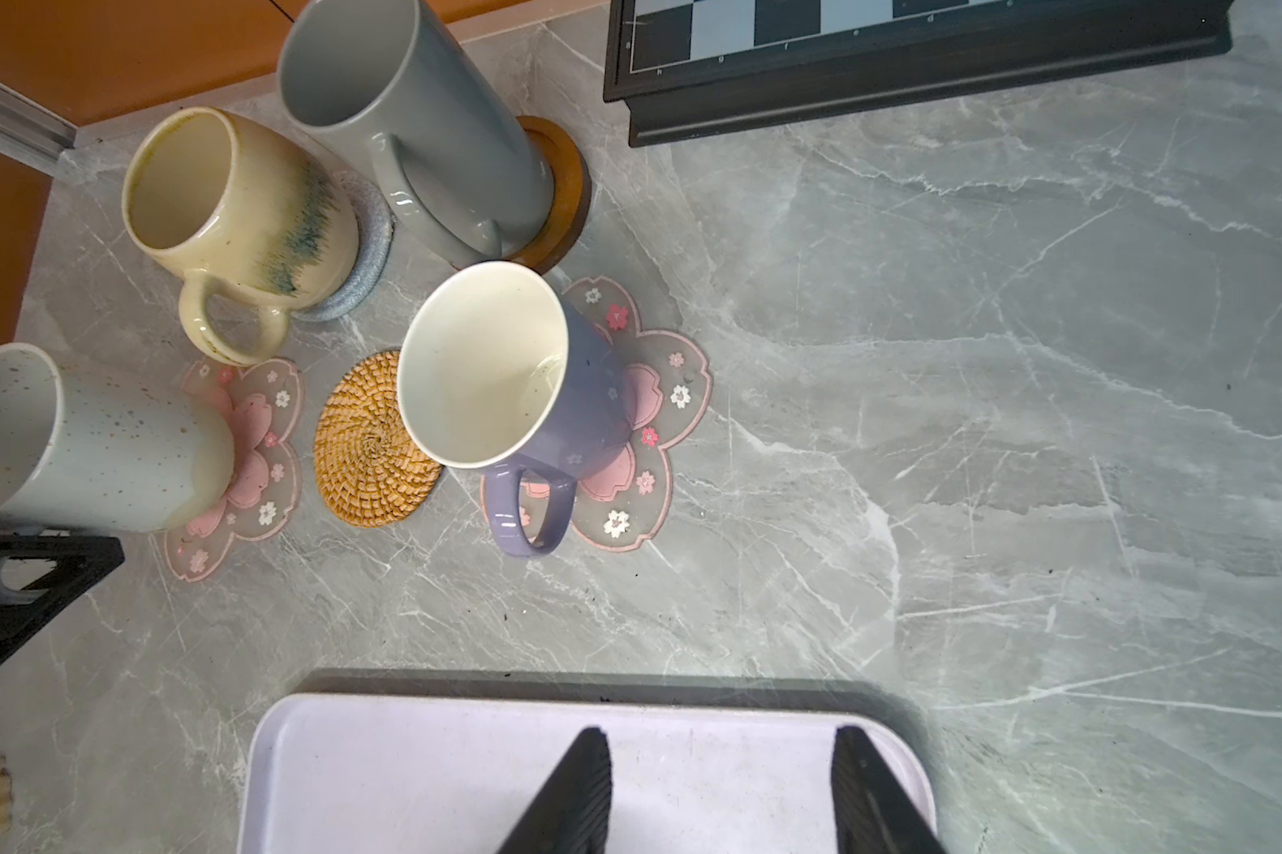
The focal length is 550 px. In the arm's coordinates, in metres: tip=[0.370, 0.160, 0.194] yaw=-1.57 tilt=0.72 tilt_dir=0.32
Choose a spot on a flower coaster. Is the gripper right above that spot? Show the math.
Flower coaster: pixel (621, 496)
Going straight down, the gripper lands at: (823, 642)
Offset right in the image ≈ -0.108 m
Offset up in the image ≈ 0.069 m
Image right, in the arm's axes = (cos(yaw), sin(yaw)) = (cos(-1.57), sin(-1.57)) = (0.001, -1.000)
Image up, in the arm's axes = (-sin(yaw), cos(yaw)) = (1.000, 0.001)
Move = offset right × image right + offset up × image up = -0.108 × (0.001, -1.000) + 0.069 × (1.000, 0.001) = (0.069, 0.108) m
New position = tip + move = (0.370, 0.160) + (0.069, 0.108) = (0.439, 0.268) m
Length of the move = √(0.069² + 0.108²) = 0.128 m
Lined up (within 0.02 m)? 0.128 ≥ 0.02, so no
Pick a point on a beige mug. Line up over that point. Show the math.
Beige mug: pixel (238, 212)
Going straight down, the gripper lands at: (823, 642)
Offset right in the image ≈ -0.299 m
Offset up in the image ≈ 0.206 m
Image right, in the arm's axes = (cos(yaw), sin(yaw)) = (cos(-1.57), sin(-1.57)) = (0.001, -1.000)
Image up, in the arm's axes = (-sin(yaw), cos(yaw)) = (1.000, 0.001)
Move = offset right × image right + offset up × image up = -0.299 × (0.001, -1.000) + 0.206 × (1.000, 0.001) = (0.206, 0.299) m
New position = tip + move = (0.370, 0.160) + (0.206, 0.299) = (0.576, 0.459) m
Length of the move = √(0.206² + 0.299²) = 0.363 m
Lined up to begin with (within 0.02 m)? 0.363 ≥ 0.02, so no
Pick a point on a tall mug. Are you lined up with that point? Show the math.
Tall mug: pixel (367, 30)
Going straight down, the gripper lands at: (823, 642)
Offset right in the image ≈ -0.199 m
Offset up in the image ≈ 0.268 m
Image right, in the arm's axes = (cos(yaw), sin(yaw)) = (cos(-1.57), sin(-1.57)) = (0.001, -1.000)
Image up, in the arm's axes = (-sin(yaw), cos(yaw)) = (1.000, 0.001)
Move = offset right × image right + offset up × image up = -0.199 × (0.001, -1.000) + 0.268 × (1.000, 0.001) = (0.268, 0.199) m
New position = tip + move = (0.370, 0.160) + (0.268, 0.199) = (0.638, 0.359) m
Length of the move = √(0.268² + 0.199²) = 0.334 m
Lined up (within 0.02 m)? 0.334 ≥ 0.02, so no
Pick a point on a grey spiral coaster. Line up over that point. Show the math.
Grey spiral coaster: pixel (362, 203)
Going straight down, the gripper lands at: (823, 642)
Offset right in the image ≈ -0.317 m
Offset up in the image ≈ 0.270 m
Image right, in the arm's axes = (cos(yaw), sin(yaw)) = (cos(-1.57), sin(-1.57)) = (0.001, -1.000)
Image up, in the arm's axes = (-sin(yaw), cos(yaw)) = (1.000, 0.001)
Move = offset right × image right + offset up × image up = -0.317 × (0.001, -1.000) + 0.270 × (1.000, 0.001) = (0.270, 0.317) m
New position = tip + move = (0.370, 0.160) + (0.270, 0.317) = (0.640, 0.477) m
Length of the move = √(0.270² + 0.317²) = 0.416 m
Lined up to begin with (within 0.02 m)? 0.416 ≥ 0.02, so no
